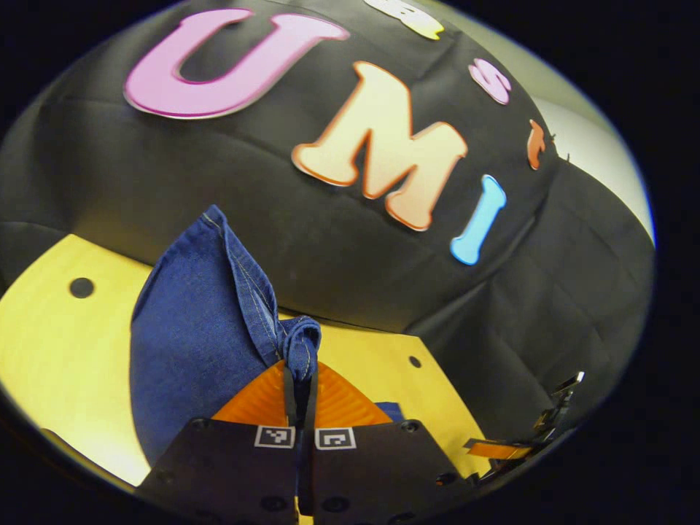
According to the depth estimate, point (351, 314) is 22in from the camera.
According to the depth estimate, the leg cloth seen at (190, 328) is 5in from the camera.
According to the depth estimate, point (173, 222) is 12in from the camera.
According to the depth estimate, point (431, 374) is 24in from the camera.
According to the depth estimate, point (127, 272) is 12in from the camera.
